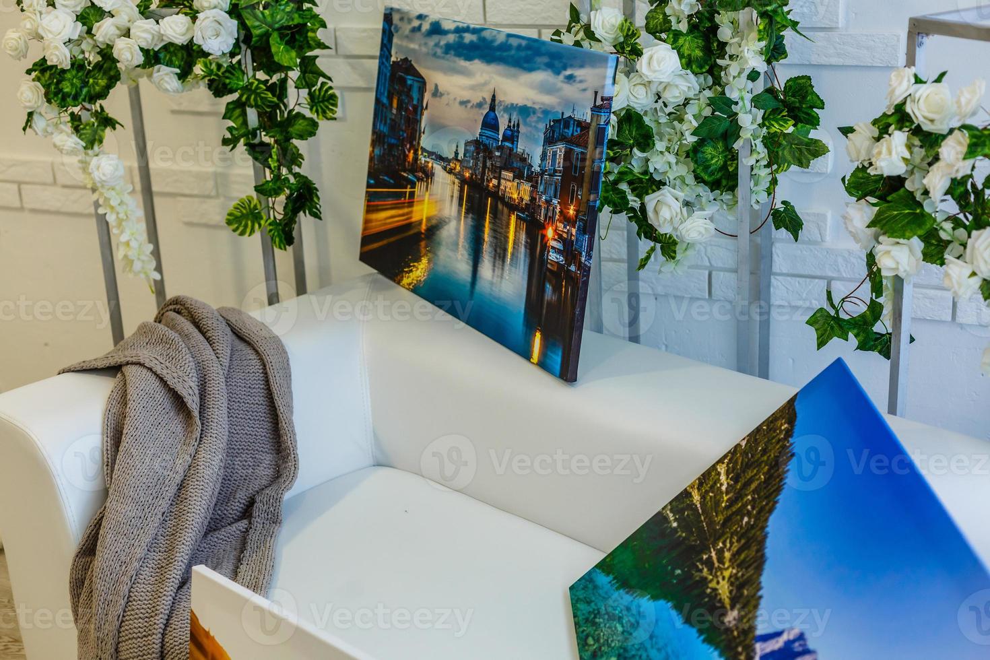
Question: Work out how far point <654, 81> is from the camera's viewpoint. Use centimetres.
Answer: 269.0cm

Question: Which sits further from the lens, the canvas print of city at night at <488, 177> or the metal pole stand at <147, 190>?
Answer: The metal pole stand

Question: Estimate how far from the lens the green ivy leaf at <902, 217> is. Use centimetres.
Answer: 229.3cm

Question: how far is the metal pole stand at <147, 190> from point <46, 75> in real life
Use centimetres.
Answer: 59.5cm

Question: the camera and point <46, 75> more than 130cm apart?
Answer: Yes

